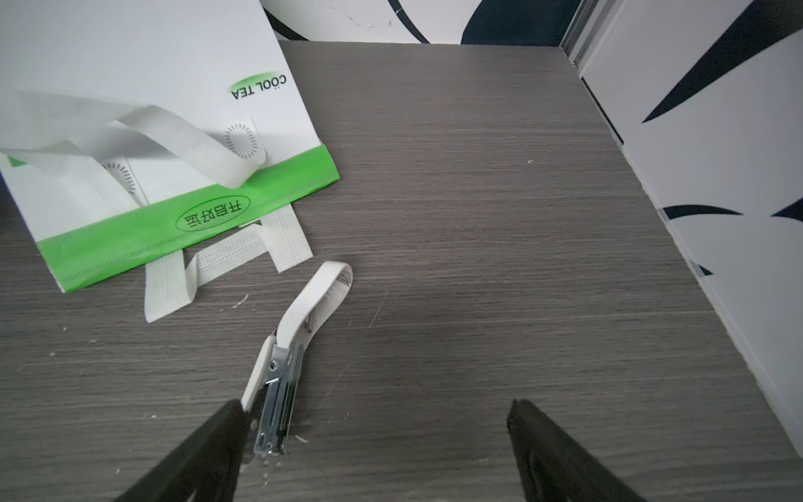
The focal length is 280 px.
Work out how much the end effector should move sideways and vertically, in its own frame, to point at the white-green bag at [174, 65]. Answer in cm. To center the white-green bag at [174, 65] on the tool axis, the gripper moves 15.8 cm left and 11.1 cm up.
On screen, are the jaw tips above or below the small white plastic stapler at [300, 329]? In the picture, the jaw tips are below the small white plastic stapler at [300, 329].
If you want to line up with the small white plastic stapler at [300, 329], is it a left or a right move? Easy: left.
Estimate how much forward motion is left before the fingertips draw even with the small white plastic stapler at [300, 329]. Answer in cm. Around 6.8 cm forward.
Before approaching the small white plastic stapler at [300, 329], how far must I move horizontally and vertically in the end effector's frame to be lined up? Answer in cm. To line the gripper up with the small white plastic stapler at [300, 329] in its own frame, it should move 5.3 cm left and 2.5 cm down.
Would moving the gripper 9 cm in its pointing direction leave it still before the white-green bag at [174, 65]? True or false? true
